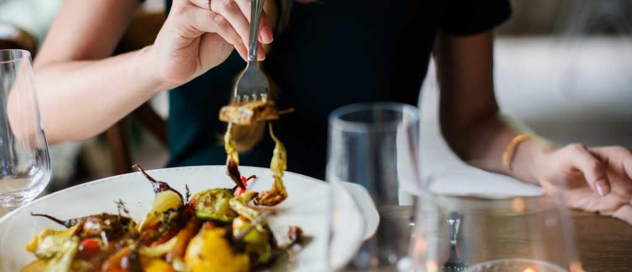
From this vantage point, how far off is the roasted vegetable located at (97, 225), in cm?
Roughly 83.9 centimetres.

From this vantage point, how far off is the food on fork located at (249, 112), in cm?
Roughly 86.1 centimetres.

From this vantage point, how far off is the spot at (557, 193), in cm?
Roughly 70.6 centimetres.

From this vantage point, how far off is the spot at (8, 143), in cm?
Roughly 91.2 centimetres.

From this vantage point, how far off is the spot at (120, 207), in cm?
Roughly 89.2 centimetres.

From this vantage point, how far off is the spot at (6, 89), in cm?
Roughly 90.3 centimetres.

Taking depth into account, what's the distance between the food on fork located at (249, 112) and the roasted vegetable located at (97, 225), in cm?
Roughly 15.3 centimetres.

